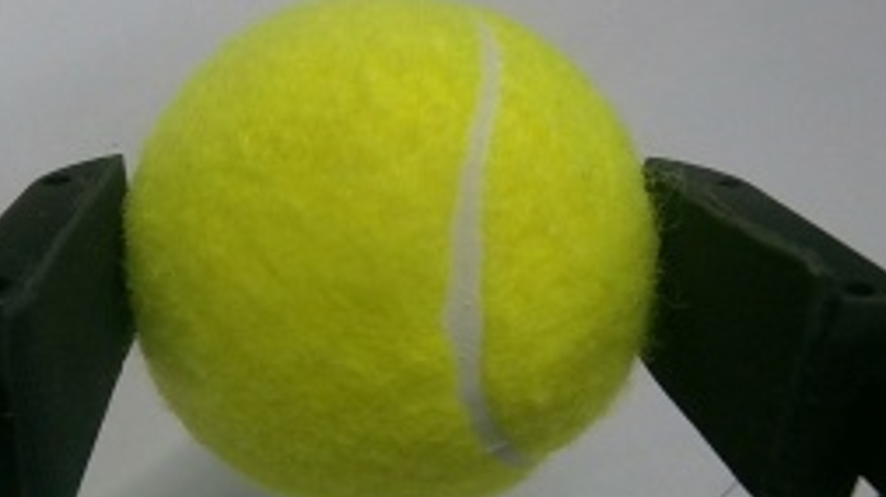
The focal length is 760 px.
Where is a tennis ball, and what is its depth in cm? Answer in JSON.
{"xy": [390, 239], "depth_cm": 8.5}
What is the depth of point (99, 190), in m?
0.10
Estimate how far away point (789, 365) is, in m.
0.08
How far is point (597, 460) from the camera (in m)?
0.18
